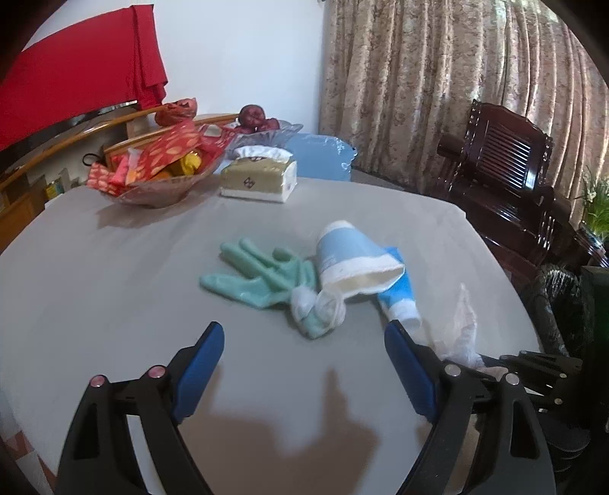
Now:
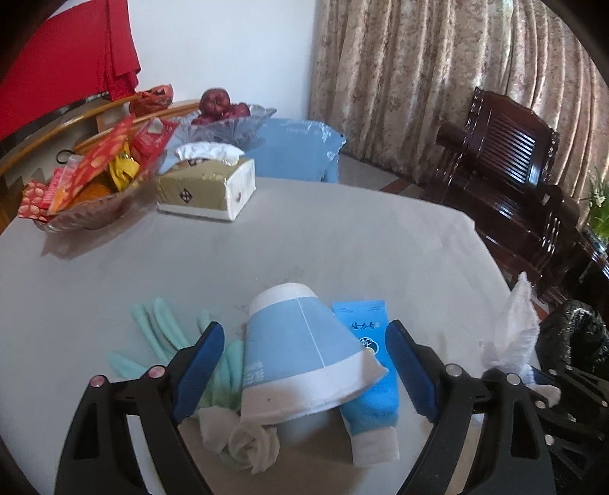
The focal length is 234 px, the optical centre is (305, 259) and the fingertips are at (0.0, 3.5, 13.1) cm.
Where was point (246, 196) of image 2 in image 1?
[292, 187]
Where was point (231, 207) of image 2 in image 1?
[284, 192]
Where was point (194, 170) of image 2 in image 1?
[256, 164]
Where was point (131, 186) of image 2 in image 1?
[204, 172]
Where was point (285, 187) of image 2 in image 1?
[318, 184]
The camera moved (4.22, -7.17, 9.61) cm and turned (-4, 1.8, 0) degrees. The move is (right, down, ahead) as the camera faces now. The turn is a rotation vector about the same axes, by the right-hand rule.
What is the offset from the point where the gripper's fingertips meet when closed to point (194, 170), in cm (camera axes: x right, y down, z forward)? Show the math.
Match in image 1: (256, 164)
Lens distortion: too large to triangulate
Depth by eye: about 24.4 cm
Right of the camera: about -13.3 cm
Down from the camera: about -10.7 cm
From the fingertips = (right, down, depth) - fingertips = (-13.3, -10.7, 24.4) - (0.0, 3.5, 13.1) = (-13.3, -14.2, 11.3) cm
Would the fingertips close on that exact spot? no
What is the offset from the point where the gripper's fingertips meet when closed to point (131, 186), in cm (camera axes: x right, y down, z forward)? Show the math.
Match in image 1: (204, 172)
Lens distortion: too large to triangulate
Depth by eye: about 22.3 cm
Right of the camera: about -21.8 cm
Down from the camera: about -9.1 cm
From the fingertips = (right, down, depth) - fingertips = (-21.8, -9.1, 22.3) - (0.0, 3.5, 13.1) = (-21.8, -12.6, 9.2) cm
Would the fingertips close on that exact spot? no
